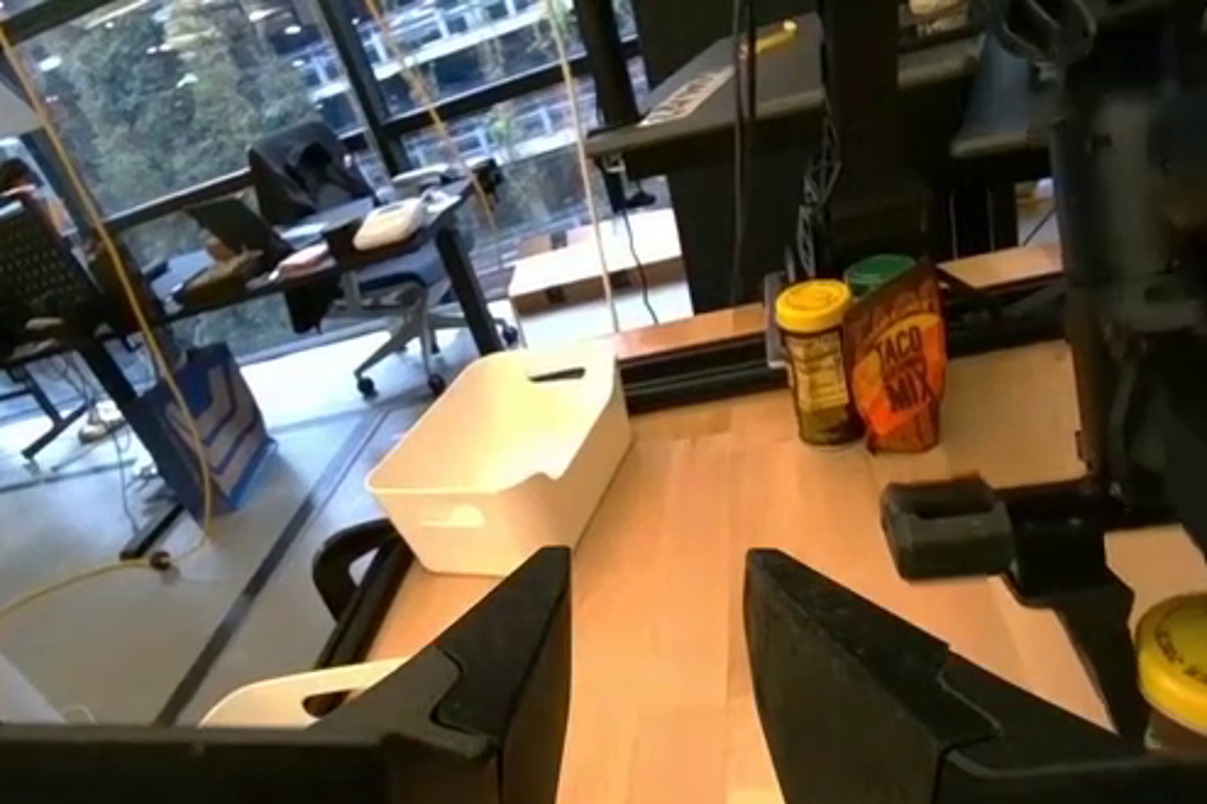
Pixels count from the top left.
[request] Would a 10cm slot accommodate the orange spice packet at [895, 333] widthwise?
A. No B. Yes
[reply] B.
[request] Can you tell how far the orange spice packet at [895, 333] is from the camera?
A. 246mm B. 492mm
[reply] B.
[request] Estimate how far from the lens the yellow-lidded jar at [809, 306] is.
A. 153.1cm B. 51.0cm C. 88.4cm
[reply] B.
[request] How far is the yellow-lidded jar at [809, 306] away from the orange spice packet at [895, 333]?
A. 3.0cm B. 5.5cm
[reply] B.
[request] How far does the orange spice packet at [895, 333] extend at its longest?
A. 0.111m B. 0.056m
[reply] A.
